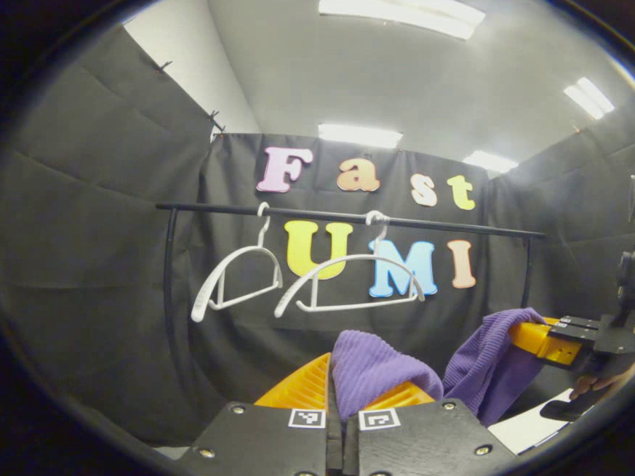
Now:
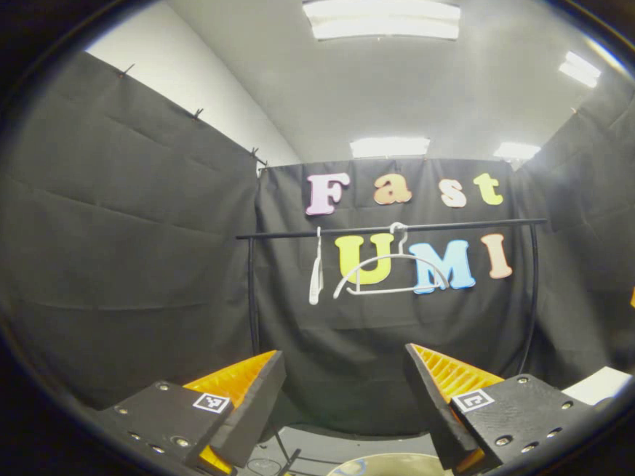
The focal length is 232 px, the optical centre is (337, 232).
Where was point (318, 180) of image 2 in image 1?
[277, 153]
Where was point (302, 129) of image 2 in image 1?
[271, 104]
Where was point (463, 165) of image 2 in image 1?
[440, 163]
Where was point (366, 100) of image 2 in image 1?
[348, 83]
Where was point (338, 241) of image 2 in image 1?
[289, 225]
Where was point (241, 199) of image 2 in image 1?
[186, 164]
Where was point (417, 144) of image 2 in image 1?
[389, 137]
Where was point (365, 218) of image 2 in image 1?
[323, 202]
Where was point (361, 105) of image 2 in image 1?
[341, 87]
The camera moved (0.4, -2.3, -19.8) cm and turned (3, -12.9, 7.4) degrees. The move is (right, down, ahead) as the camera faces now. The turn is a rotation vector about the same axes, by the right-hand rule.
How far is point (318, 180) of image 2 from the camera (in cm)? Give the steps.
In image 1: (277, 153)
Lens distortion: too large to triangulate
Estimated depth ≈ 155.8 cm
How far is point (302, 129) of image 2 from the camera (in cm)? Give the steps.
In image 1: (271, 104)
Lens distortion: too large to triangulate
Estimated depth ≈ 290.1 cm
